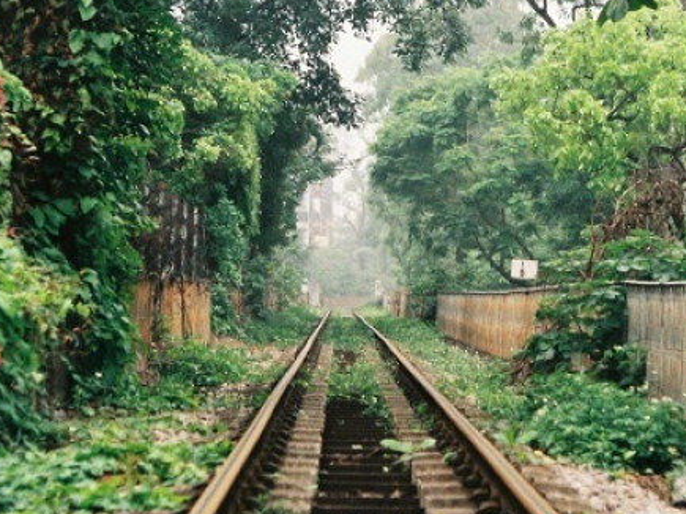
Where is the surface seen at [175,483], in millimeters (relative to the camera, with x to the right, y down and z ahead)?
(-1013, 1373, 7219)

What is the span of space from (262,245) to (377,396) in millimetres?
24819

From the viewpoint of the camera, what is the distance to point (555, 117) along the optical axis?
867 inches

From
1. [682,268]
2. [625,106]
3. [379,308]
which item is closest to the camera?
[682,268]

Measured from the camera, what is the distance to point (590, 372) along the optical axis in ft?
46.5

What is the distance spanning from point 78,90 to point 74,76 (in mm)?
125

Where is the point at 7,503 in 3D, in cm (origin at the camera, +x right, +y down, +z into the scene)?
(-180, 132, 639)

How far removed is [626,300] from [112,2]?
703cm

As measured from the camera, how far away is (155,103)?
11446 mm

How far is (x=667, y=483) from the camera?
851 centimetres

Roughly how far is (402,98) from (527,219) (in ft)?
31.2

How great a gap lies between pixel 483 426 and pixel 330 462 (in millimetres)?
2349

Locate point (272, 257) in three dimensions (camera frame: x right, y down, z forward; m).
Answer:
(-2.66, 0.02, 44.58)

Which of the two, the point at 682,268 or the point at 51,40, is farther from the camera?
the point at 682,268

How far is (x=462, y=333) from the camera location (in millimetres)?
28847

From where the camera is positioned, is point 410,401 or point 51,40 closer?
point 51,40

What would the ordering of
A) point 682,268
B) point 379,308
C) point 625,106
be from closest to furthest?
point 682,268 < point 625,106 < point 379,308

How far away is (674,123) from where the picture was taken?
21034 mm

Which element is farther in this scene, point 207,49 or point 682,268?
point 207,49

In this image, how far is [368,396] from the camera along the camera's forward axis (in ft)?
46.2

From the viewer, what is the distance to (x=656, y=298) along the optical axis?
40.4 feet

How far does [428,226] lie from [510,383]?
27.5m

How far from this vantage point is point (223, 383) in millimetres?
14941
